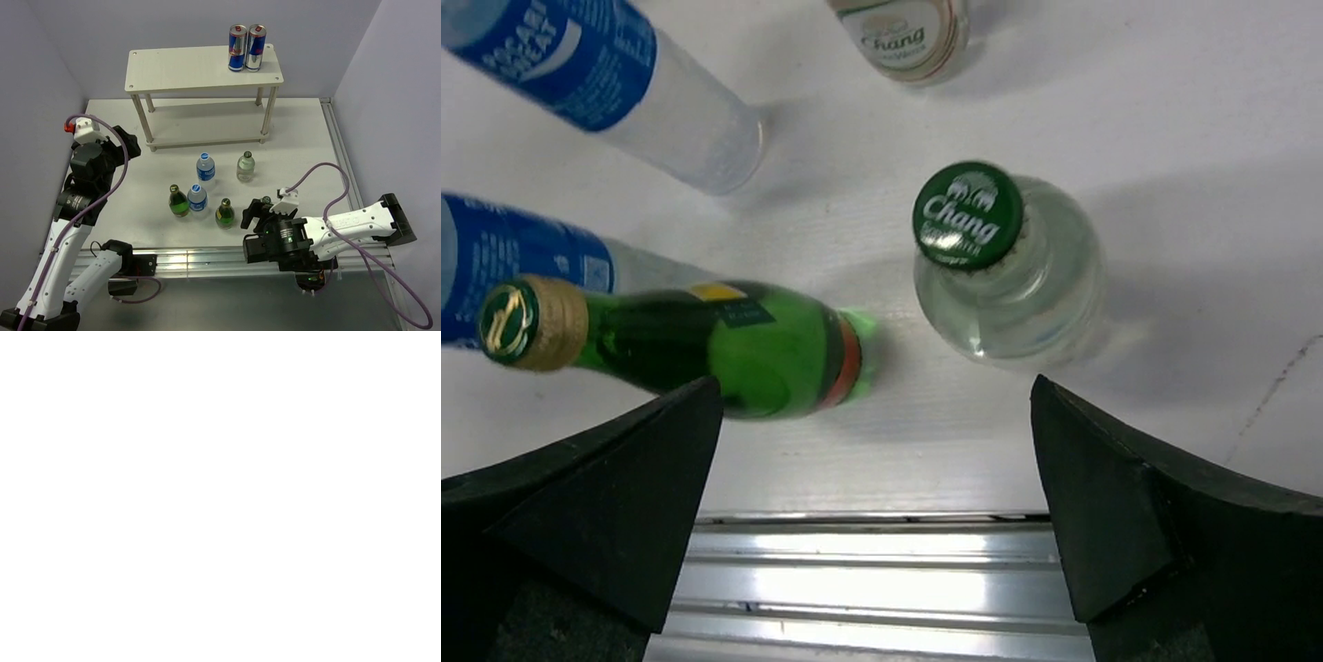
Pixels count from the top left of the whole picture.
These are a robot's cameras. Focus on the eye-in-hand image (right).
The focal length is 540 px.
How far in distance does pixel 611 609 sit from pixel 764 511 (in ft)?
0.784

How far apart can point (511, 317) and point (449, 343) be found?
92mm

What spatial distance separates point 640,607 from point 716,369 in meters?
0.108

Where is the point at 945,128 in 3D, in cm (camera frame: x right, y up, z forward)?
(3.0, 11.5, 31.0)

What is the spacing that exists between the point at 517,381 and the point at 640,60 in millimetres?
283

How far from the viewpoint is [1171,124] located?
0.268 m

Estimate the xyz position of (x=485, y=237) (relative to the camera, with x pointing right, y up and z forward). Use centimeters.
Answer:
(-15.6, 3.4, 20.5)

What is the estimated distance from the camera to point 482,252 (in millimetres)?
203

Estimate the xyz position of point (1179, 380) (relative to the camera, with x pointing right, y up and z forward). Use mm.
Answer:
(135, -24, 254)

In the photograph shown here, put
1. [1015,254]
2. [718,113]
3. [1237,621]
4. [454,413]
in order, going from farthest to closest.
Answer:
[454,413] > [718,113] > [1015,254] > [1237,621]

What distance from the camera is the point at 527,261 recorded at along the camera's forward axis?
0.220m

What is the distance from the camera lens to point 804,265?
333 millimetres

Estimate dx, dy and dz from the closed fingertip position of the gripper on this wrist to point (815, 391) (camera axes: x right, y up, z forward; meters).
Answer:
(-0.032, -0.012, 0.110)

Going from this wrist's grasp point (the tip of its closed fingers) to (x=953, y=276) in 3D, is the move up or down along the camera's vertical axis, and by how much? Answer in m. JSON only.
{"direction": "up", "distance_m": 0.031}

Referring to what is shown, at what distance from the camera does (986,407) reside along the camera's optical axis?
11.19 inches

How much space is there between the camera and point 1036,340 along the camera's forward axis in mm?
165

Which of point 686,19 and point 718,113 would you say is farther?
point 686,19

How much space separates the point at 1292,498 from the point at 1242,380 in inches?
8.02

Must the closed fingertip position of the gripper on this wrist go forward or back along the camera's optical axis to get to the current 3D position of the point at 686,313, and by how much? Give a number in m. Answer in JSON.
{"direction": "forward", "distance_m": 0.046}

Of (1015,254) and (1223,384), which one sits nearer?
(1015,254)

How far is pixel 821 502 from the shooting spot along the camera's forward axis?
1.021ft

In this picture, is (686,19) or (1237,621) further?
(686,19)

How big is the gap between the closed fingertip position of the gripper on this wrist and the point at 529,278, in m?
0.103

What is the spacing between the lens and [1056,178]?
0.934ft

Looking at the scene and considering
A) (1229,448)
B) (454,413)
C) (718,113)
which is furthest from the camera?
(454,413)

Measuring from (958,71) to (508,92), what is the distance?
0.396 meters

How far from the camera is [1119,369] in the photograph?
10.37 inches
